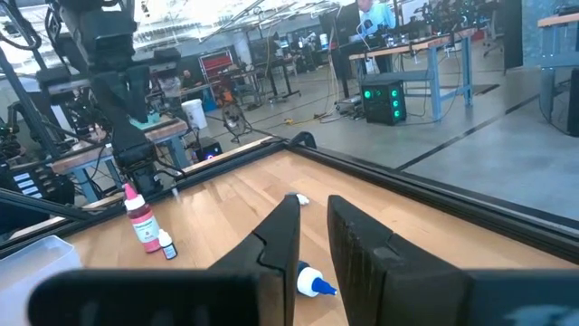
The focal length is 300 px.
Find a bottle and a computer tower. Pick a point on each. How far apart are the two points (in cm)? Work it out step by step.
Bottle: pixel (139, 212), depth: about 46.7 cm
Computer tower: pixel (383, 96), depth: about 334.5 cm
Offset across the image: about 155.9 cm
Depth offset = 334.5 - 46.7 = 287.8 cm
Straight-line distance = sqrt(offset across the image^2 + depth offset^2) = sqrt(155.9^2 + 287.8^2) = 327.3 cm
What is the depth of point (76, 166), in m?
1.759
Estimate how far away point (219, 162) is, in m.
0.818
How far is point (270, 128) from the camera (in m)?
4.123
